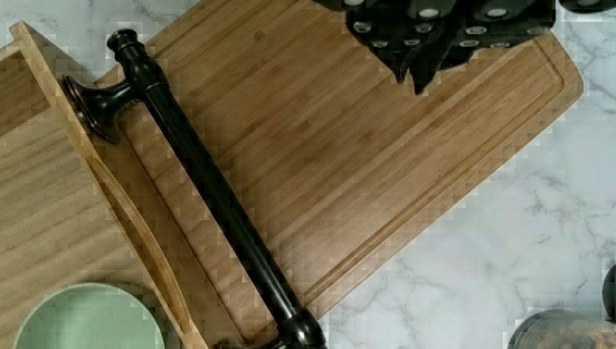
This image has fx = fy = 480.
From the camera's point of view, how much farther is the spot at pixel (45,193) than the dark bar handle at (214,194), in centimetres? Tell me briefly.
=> Close to 7.0 cm.
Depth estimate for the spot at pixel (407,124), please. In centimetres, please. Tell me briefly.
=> Approximately 43.8 cm.
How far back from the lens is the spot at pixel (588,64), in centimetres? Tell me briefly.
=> Looks like 46.0 cm.
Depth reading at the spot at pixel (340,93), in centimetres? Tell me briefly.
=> Maybe 44.5 cm.
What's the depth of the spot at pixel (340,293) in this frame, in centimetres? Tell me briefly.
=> Somewhere near 42.1 cm.
